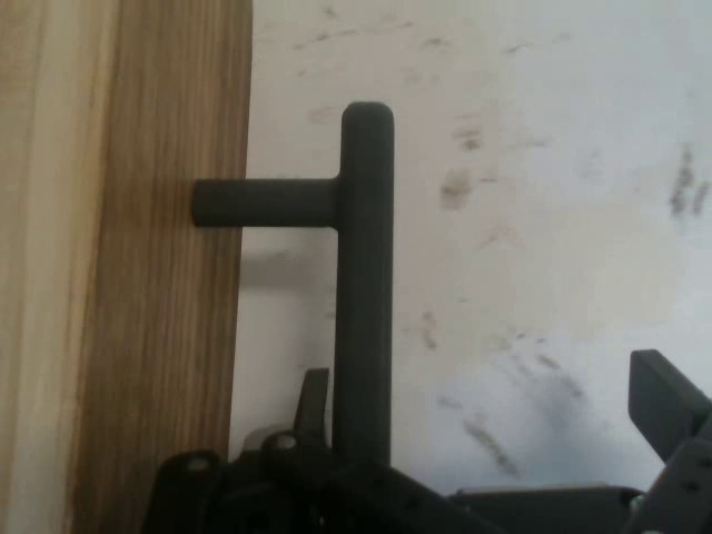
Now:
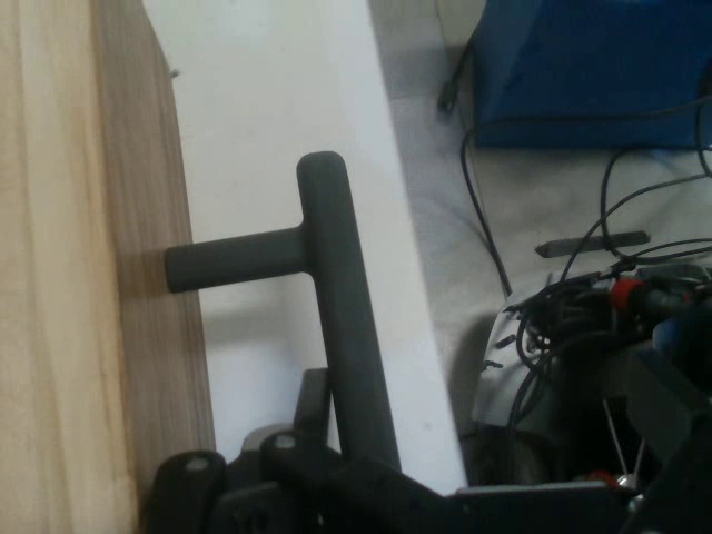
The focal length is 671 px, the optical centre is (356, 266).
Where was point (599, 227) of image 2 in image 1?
out of view
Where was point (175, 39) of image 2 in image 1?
out of view
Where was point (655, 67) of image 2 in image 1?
out of view
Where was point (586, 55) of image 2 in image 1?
out of view
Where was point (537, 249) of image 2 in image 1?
out of view
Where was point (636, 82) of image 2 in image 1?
out of view
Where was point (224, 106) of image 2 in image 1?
out of view
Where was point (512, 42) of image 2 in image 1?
out of view
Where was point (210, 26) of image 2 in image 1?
out of view
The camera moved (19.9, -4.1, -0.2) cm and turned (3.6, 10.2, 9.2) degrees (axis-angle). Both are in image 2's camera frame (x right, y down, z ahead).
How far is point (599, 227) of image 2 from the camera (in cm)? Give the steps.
Same point in image 1: out of view, so can't triangulate
Depth ≈ 86.7 cm
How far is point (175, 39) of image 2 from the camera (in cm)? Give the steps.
Same point in image 1: out of view, so can't triangulate
Depth ≈ 29.0 cm
